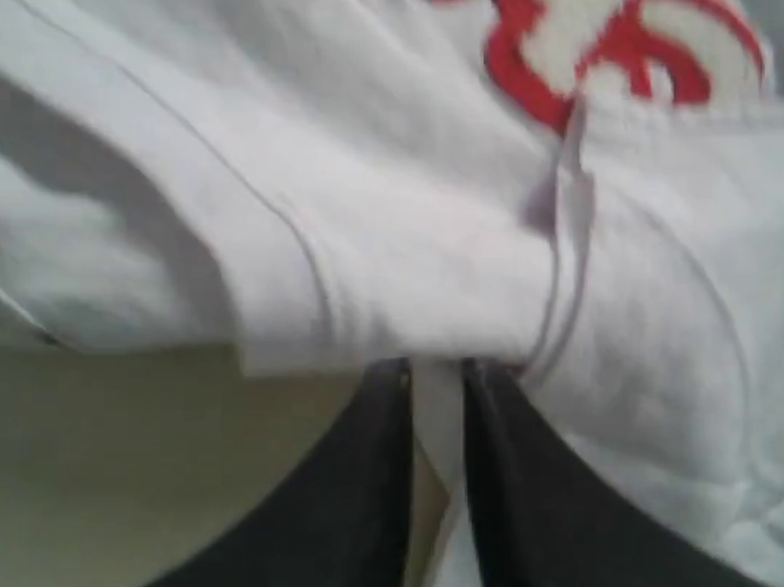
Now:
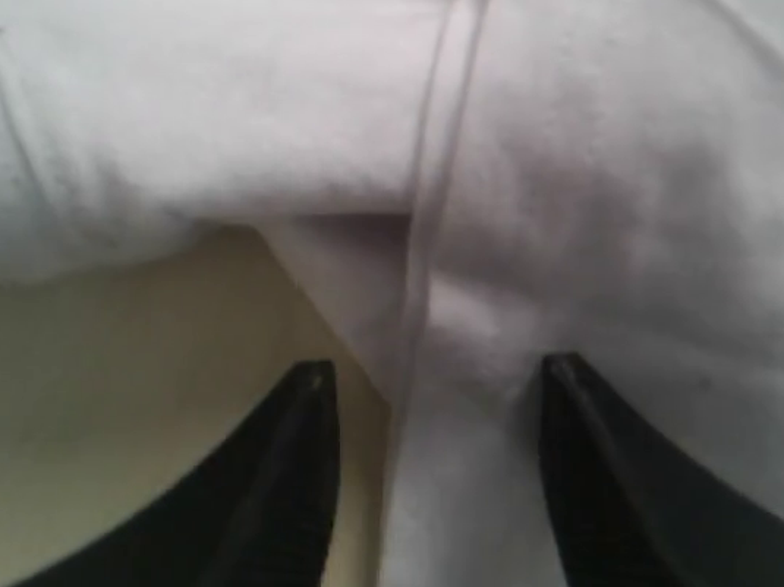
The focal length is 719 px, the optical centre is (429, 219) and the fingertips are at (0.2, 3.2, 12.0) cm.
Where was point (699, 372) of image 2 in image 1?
[657, 482]
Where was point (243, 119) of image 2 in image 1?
[457, 293]
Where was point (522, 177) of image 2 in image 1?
[599, 356]
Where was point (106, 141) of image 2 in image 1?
[381, 299]
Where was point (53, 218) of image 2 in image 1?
[330, 347]
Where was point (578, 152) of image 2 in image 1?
[631, 347]
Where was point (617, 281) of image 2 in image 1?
[628, 423]
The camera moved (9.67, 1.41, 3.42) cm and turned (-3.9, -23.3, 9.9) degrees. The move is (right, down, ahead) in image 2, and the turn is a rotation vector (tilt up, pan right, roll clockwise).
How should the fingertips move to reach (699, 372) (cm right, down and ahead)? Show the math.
In image 1: (657, 482)
Lens distortion: small
With the camera's turn undone = (657, 482) rotated by (3.9, 23.3, -9.9) degrees = (1093, 408)
Disparity in x = 1093 − 699 = 394 px
Pixels from centre = 1093 − 429 = 664 px
Depth = (focal length × move right − pixels from centre × move ahead) / disparity = (719 × 9.67 − 664 × 3.42) / 394 = (6952.73 − 2270.88) / 394 = 4681.85 / 394 = 11.9 cm
Right of the camera = (x − centre x) × depth / focal length = (699 − 429) × 11.9 / 719 = 4.5 cm
Down from the camera = (y − centre y) × depth / focal length = (372 − 219) × 11.9 / 719 = 2.5 cm
Offset = (right, down, depth) − fingertips = (4.5, 2.5, 11.9) − (0.2, 3.2, 12.0) = (4.3, -0.7, -0.1) cm
Is that point where the fingertips would close? maybe
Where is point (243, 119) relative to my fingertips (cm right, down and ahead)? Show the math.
In image 1: (457, 293)
Lens distortion: small
With the camera's turn undone = (457, 293) rotated by (3.9, 23.3, -9.9) degrees = (780, 215)
Disparity in x = 780 − 243 = 537 px
Pixels from centre = 780 − 429 = 351 px
Depth = (focal length × move right − pixels from centre × move ahead) / disparity = (719 × 9.67 − 351 × 3.42) / 537 = (6952.73 − 1200.42) / 537 = 5752.31 / 537 = 10.7 cm
Right of the camera = (x − centre x) × depth / focal length = (243 − 429) × 10.7 / 719 = -2.8 cm
Down from the camera = (y − centre y) × depth / focal length = (119 − 219) × 10.7 / 719 = -1.5 cm
Offset = (right, down, depth) − fingertips = (-2.8, -1.5, 10.7) − (0.2, 3.2, 12.0) = (-3.0, -4.7, -1.3) cm
Is that point where the fingertips would close? no
